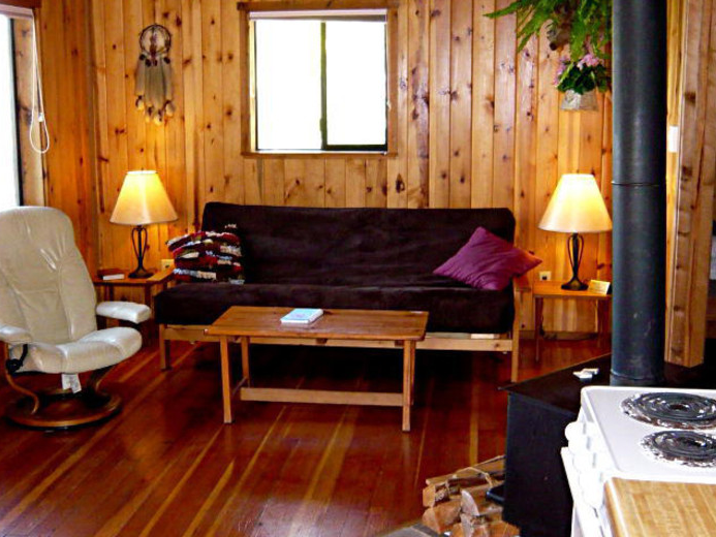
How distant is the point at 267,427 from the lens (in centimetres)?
454

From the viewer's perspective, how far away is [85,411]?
4676mm

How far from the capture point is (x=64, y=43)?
5.86m

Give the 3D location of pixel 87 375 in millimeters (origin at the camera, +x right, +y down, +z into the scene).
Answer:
(-1461, 577, 5298)

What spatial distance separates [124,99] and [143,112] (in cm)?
14

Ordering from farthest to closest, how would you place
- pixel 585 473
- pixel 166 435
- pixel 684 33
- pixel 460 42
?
1. pixel 460 42
2. pixel 166 435
3. pixel 684 33
4. pixel 585 473

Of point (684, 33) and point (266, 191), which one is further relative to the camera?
point (266, 191)

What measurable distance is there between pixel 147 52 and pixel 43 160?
1003mm

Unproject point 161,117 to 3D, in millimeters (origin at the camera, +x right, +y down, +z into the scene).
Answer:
(-1227, -946, 6143)

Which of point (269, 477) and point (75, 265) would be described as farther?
point (75, 265)

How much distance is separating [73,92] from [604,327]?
348 cm

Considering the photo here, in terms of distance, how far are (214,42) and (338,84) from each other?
815 millimetres

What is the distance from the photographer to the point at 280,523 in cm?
356

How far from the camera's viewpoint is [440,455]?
13.7 feet

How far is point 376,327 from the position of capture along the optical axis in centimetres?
453

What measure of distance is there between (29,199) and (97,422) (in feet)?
5.40

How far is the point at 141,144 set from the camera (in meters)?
6.21

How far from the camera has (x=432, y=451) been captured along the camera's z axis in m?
4.23

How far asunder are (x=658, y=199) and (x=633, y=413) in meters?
0.75

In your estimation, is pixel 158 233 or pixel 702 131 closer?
pixel 702 131

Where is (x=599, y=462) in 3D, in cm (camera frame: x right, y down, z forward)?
(47, 37, 191)

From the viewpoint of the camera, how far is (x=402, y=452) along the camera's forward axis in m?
4.22

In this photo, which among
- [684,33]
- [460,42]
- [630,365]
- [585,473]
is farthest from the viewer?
[460,42]
